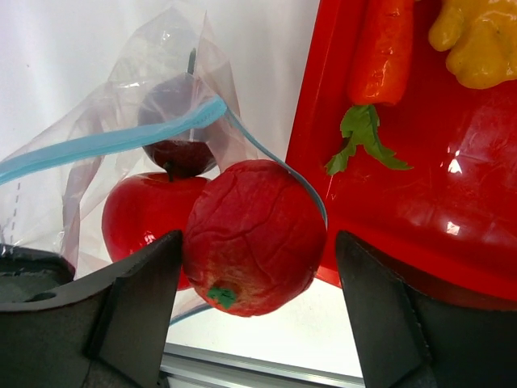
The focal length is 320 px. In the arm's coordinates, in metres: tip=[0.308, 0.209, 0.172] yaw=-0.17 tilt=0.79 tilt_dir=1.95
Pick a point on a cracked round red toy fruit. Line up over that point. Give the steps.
Cracked round red toy fruit: at (255, 232)
Where the gripper would land: (258, 238)
Offset right in the picture ~ 0.013 m
Offset up in the picture ~ 0.012 m
Picture right, in the arm's axes = (cos(yaw), sin(yaw)) = (cos(-0.17), sin(-0.17)) = (0.986, -0.169)
Picture up, in the arm's axes = (-sin(yaw), cos(yaw)) = (0.169, 0.986)
Move = offset right * picture right + offset up * picture up = 0.013 * (0.986, -0.169) + 0.012 * (0.169, 0.986) = (0.015, 0.010) m
Goal = tip + move = (0.308, 0.209) + (0.015, 0.010) = (0.323, 0.219) m
Distance to move = sqrt(0.015**2 + 0.010**2) = 0.018 m
Lined up to begin with (within 0.02 m)? 0.018 < 0.02, so yes
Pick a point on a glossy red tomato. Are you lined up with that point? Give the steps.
Glossy red tomato: at (146, 206)
Where the gripper would land: (258, 238)
Offset right in the picture ~ -0.056 m
Offset up in the picture ~ 0.013 m
Picture right, in the arm's axes = (cos(yaw), sin(yaw)) = (cos(-0.17), sin(-0.17)) = (0.986, -0.169)
Picture up, in the arm's axes = (-sin(yaw), cos(yaw)) = (0.169, 0.986)
Move = offset right * picture right + offset up * picture up = -0.056 * (0.986, -0.169) + 0.013 * (0.169, 0.986) = (-0.053, 0.022) m
Goal = tip + move = (0.308, 0.209) + (-0.053, 0.022) = (0.255, 0.231) m
Distance to move = sqrt((-0.053)**2 + 0.022**2) = 0.057 m
Lined up (within 0.02 m)? 0.057 >= 0.02, so no
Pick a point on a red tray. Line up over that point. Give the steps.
Red tray: at (442, 216)
Where the gripper would land: (258, 238)
Offset right in the picture ~ 0.081 m
Offset up in the picture ~ -0.021 m, after correcting for the viewing angle (in raw pixels, the point is above the landing spot)
Picture right, in the arm's axes = (cos(yaw), sin(yaw)) = (cos(-0.17), sin(-0.17)) = (0.986, -0.169)
Picture up, in the arm's axes = (-sin(yaw), cos(yaw)) = (0.169, 0.986)
Move = offset right * picture right + offset up * picture up = 0.081 * (0.986, -0.169) + (-0.021) * (0.169, 0.986) = (0.076, -0.034) m
Goal = tip + move = (0.308, 0.209) + (0.076, -0.034) = (0.384, 0.175) m
Distance to move = sqrt(0.076**2 + (-0.034)**2) = 0.083 m
Lined up to begin with (within 0.02 m)? 0.083 >= 0.02, so no
